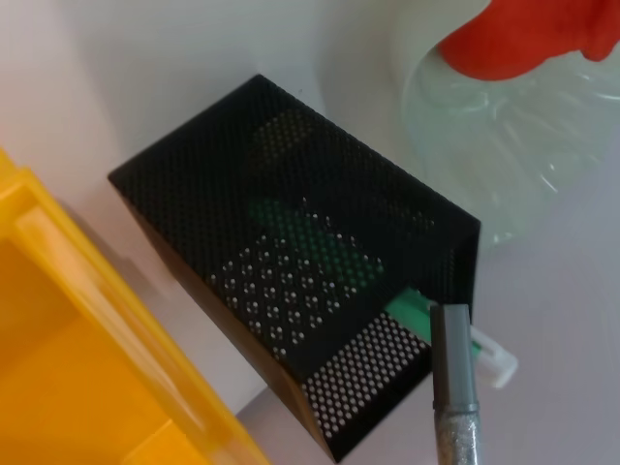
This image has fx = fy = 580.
- Which object has the greater depth, the surface at <78, 380> or the surface at <283, 233>? Tell me briefly.
- I'd go with the surface at <78, 380>.
- How far back from the lens is the surface at <586, 43>? Tell me briefly.
- I'd estimate 25 cm.
- From where the camera is, is the surface at <478, 70> the more distant one compared to the surface at <408, 334>?
- yes
